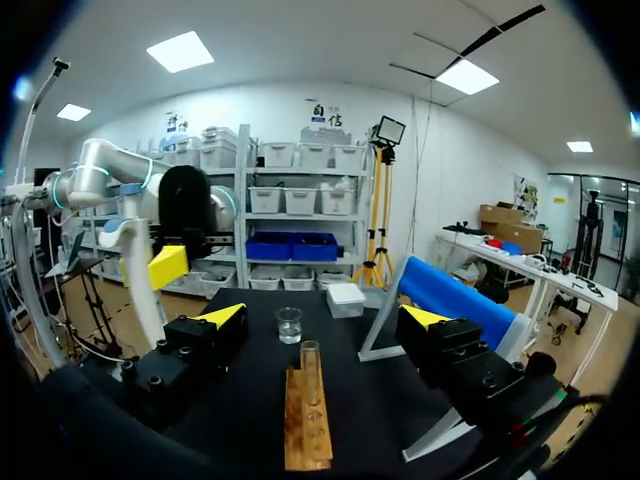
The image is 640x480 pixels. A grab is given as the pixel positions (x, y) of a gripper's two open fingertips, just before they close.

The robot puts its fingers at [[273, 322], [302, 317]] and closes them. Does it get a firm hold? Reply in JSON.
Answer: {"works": true}

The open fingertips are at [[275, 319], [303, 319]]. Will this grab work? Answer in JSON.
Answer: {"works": true}

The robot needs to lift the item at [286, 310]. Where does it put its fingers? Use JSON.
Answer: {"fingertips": [[273, 322], [305, 321]]}

